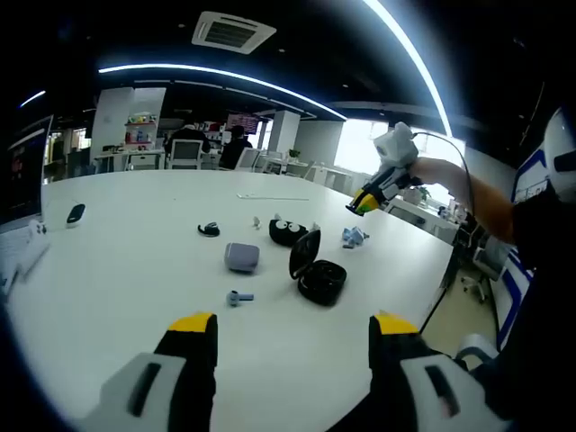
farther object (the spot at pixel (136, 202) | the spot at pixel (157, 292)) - The spot at pixel (136, 202)
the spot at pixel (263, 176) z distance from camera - 109.1 cm
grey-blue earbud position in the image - (238, 297)
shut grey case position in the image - (241, 257)
